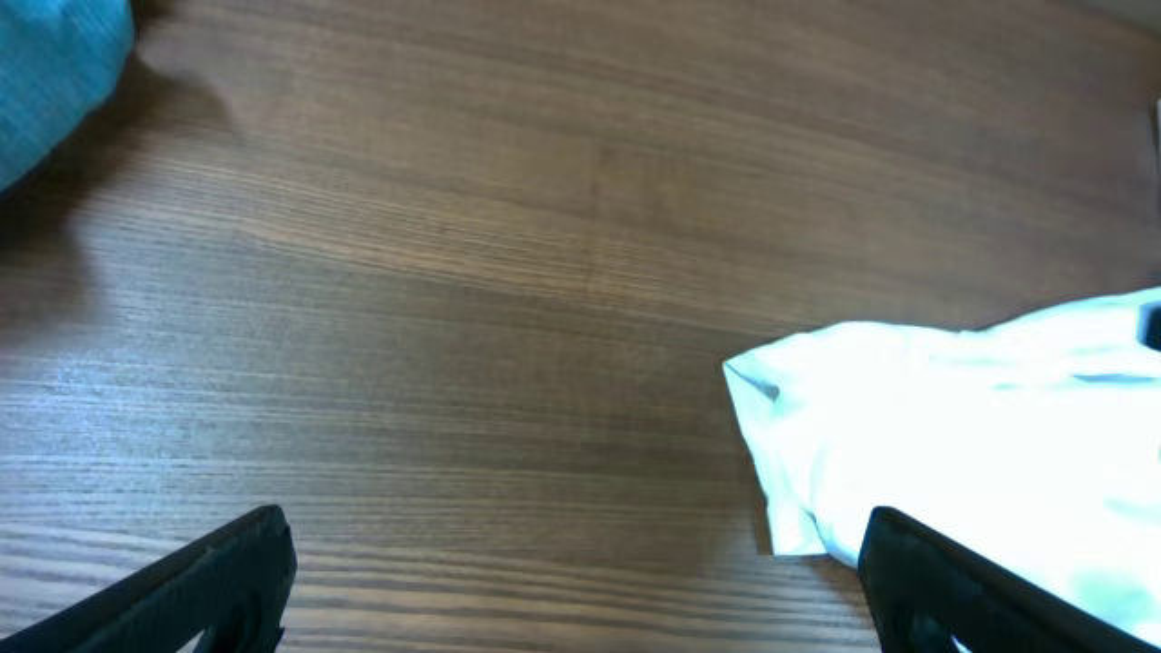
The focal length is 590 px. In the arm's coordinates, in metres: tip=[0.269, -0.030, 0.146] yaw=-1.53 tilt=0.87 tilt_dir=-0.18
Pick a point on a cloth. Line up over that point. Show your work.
Cloth: at (66, 37)
Going straight down, the gripper lands at: (474, 554)
Error right in the image ≈ -0.170 m
Error up in the image ≈ 0.175 m
Image right, in the arm's axes = (cos(yaw), sin(yaw)) = (cos(-1.53), sin(-1.53)) = (0.041, -0.999)
Image up, in the arm's axes = (-sin(yaw), cos(yaw)) = (0.999, 0.041)
Move = error right · image right + error up · image up = -0.170 · (0.041, -0.999) + 0.175 · (0.999, 0.041) = (0.168, 0.177) m
Goal = tip + move = (0.269, -0.030) + (0.168, 0.177) = (0.437, 0.147) m
Distance to move = √(0.168² + 0.177²) = 0.244 m
Lined up before moving (within 0.02 m)? 0.244 ≥ 0.02, so no
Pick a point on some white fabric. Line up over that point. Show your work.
White fabric: at (985, 428)
Going straight down, the gripper lands at: (474, 554)
Error right in the image ≈ 0.284 m
Error up in the image ≈ 0.071 m
Image right, in the arm's axes = (cos(yaw), sin(yaw)) = (cos(-1.53), sin(-1.53)) = (0.041, -0.999)
Image up, in the arm's axes = (-sin(yaw), cos(yaw)) = (0.999, 0.041)
Move = error right · image right + error up · image up = 0.284 · (0.041, -0.999) + 0.071 · (0.999, 0.041) = (0.083, -0.281) m
Goal = tip + move = (0.269, -0.030) + (0.083, -0.281) = (0.352, -0.311) m
Distance to move = √(0.083² + (-0.281)²) = 0.293 m
Lined up before moving (within 0.02 m)? 0.293 ≥ 0.02, so no
